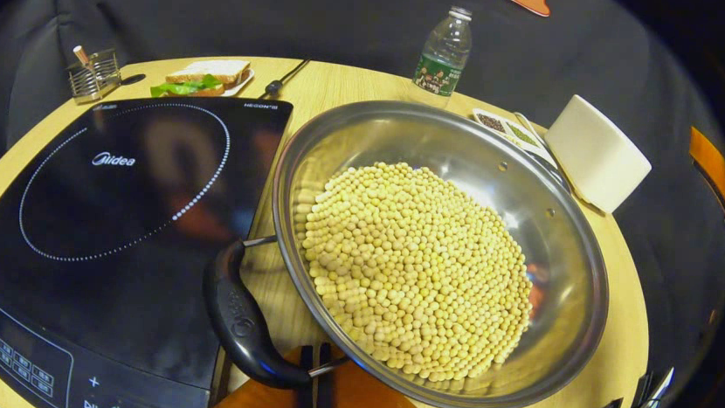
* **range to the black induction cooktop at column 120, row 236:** 116 millimetres
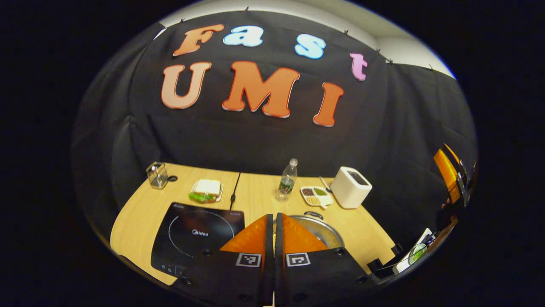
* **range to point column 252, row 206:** 536 millimetres
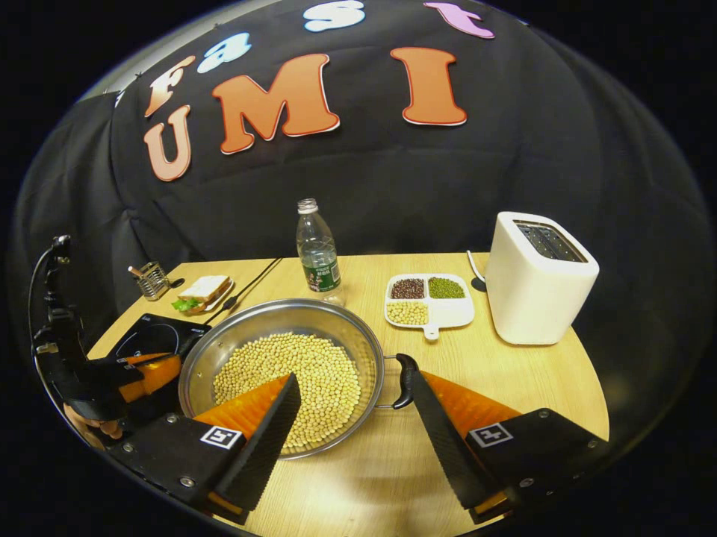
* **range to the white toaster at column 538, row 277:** 221 millimetres
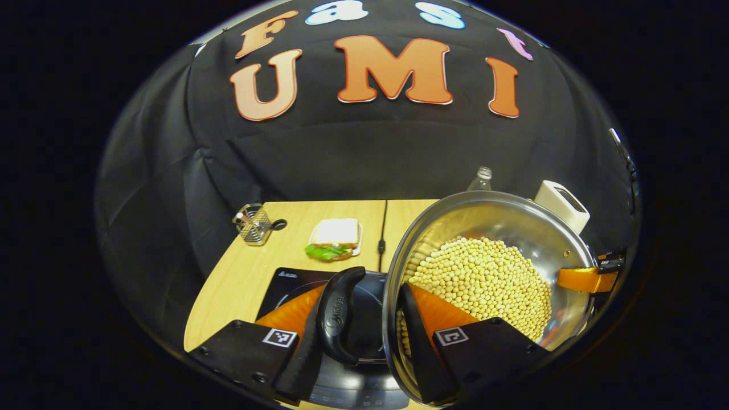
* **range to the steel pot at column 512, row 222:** 186 millimetres
